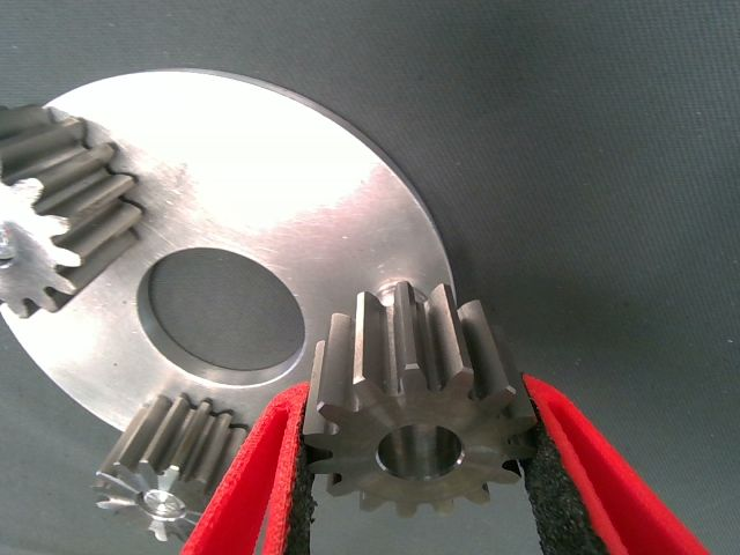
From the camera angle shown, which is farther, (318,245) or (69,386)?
(69,386)

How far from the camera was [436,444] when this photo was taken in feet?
0.290

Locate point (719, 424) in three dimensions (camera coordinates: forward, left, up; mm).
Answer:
(149, -117, -47)

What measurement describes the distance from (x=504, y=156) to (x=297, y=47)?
0.177 feet

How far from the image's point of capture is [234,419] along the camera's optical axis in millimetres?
149

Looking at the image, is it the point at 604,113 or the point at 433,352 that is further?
the point at 604,113

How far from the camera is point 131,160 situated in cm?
10.5

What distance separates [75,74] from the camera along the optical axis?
10.3 cm

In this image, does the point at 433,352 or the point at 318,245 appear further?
the point at 318,245

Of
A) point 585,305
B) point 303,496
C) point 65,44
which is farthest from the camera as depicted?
point 585,305

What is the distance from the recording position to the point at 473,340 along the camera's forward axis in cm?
8.6

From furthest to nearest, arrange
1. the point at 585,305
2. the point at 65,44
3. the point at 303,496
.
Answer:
the point at 585,305 > the point at 65,44 > the point at 303,496

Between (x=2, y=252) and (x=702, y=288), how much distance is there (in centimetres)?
17.0

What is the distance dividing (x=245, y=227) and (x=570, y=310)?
0.094 meters

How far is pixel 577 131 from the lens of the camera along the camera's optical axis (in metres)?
0.104

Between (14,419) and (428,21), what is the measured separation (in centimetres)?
19.9

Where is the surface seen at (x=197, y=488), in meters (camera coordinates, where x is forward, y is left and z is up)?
(0.129, 0.051, -0.059)

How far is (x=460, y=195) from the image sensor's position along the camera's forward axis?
0.113 metres

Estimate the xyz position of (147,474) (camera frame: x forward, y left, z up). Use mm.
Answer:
(126, 64, -54)

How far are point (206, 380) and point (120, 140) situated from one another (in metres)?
0.075

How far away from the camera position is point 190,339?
0.465ft

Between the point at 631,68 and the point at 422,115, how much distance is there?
4.6 cm

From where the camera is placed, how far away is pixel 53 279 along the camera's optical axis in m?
0.091
